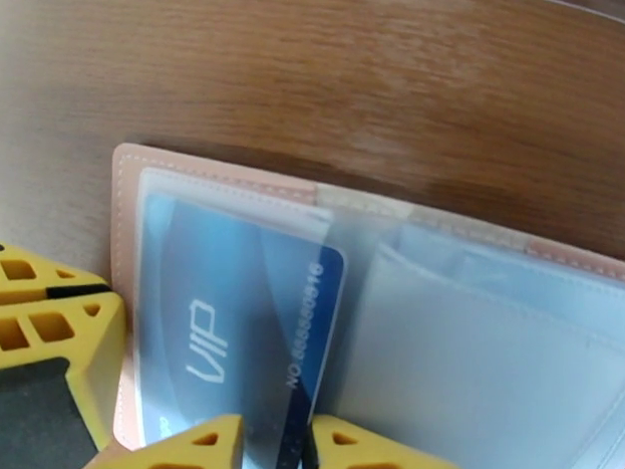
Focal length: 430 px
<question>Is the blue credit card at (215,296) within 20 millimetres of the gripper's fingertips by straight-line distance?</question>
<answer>No</answer>
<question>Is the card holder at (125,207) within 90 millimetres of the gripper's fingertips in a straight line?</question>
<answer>Yes</answer>
